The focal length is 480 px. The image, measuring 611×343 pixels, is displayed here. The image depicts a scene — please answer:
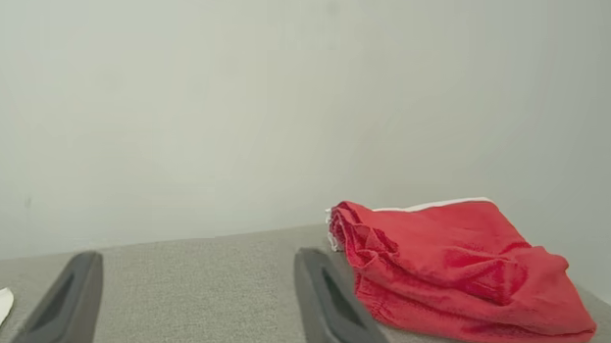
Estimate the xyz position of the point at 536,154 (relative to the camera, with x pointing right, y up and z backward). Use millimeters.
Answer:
(300, 19, -709)

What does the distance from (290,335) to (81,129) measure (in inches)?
15.01

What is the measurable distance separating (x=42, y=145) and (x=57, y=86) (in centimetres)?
7.1

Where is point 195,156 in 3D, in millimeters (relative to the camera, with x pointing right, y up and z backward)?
(-135, 20, -589)

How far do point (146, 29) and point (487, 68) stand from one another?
41.3 centimetres

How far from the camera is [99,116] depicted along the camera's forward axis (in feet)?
1.795

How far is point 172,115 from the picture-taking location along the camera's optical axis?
0.571 metres

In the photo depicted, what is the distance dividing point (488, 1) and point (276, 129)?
28.7 centimetres

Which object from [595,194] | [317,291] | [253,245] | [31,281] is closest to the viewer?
[317,291]

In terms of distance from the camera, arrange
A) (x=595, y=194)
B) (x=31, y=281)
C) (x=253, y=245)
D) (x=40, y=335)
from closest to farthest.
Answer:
(x=40, y=335) < (x=31, y=281) < (x=253, y=245) < (x=595, y=194)

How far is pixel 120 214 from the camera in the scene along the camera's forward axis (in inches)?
22.81

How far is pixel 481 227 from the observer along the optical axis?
1.388 feet

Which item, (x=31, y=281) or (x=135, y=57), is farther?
(x=135, y=57)

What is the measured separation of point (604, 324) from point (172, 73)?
46.7 centimetres

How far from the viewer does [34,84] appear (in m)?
0.521

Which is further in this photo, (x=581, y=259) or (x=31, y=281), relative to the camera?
(x=581, y=259)

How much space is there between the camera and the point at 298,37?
59.2 centimetres

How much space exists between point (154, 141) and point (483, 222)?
0.365 meters

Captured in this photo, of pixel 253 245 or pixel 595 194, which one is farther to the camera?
pixel 595 194

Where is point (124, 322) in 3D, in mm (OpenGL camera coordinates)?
(-124, -103, -308)

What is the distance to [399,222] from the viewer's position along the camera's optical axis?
1.266ft

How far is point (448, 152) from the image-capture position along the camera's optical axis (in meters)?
0.676

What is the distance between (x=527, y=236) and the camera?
0.740 m
